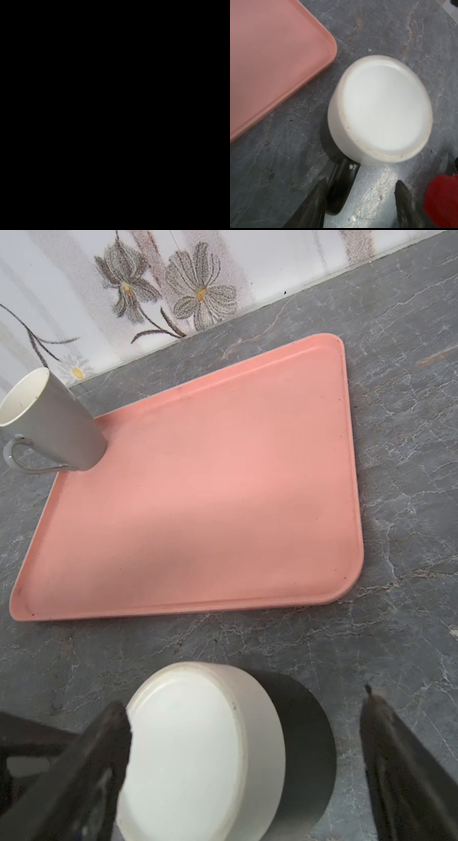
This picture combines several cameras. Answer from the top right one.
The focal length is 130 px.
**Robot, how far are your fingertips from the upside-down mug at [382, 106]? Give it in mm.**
About 58 millimeters.

